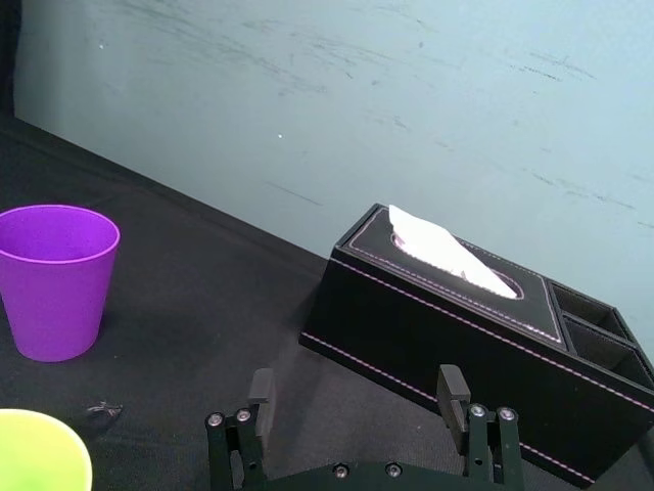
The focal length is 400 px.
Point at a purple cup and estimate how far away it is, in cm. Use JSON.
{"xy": [57, 248], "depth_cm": 25.8}
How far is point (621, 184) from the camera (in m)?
0.560
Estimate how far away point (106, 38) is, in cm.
74.5
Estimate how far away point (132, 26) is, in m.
0.719
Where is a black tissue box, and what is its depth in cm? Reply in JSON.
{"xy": [550, 353], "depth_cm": 26.0}
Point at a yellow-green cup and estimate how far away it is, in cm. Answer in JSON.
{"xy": [44, 455], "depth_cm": 14.0}
